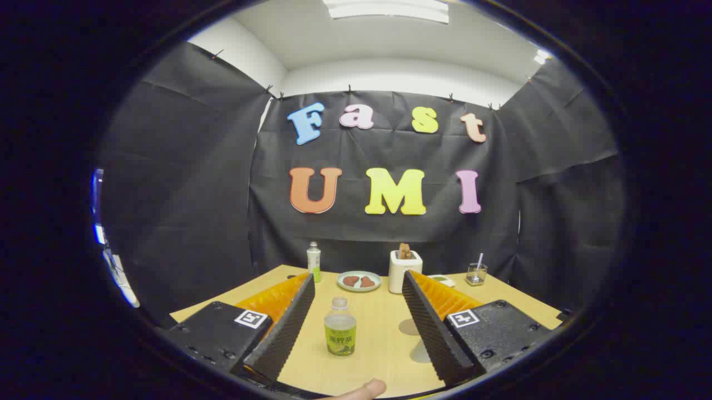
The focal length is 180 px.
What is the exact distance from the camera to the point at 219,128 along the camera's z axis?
66.1cm

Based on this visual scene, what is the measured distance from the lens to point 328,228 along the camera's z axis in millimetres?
934

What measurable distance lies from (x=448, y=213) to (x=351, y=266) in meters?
0.625

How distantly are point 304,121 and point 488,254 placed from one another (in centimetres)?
154.7

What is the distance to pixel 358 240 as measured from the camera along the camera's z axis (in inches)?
36.26

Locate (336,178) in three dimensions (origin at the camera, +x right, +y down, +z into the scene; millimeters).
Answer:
(-134, -162, 974)

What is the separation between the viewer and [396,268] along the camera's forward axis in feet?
2.013

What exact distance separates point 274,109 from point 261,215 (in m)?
0.872

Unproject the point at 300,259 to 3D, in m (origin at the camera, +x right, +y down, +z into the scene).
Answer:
(-0.340, 0.354, 0.914)

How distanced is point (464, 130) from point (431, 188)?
56.4cm

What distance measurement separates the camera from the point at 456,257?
0.887 metres

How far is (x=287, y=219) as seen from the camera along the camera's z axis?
939 mm

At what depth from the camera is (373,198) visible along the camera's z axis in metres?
0.955

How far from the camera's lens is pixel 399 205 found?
0.946 metres
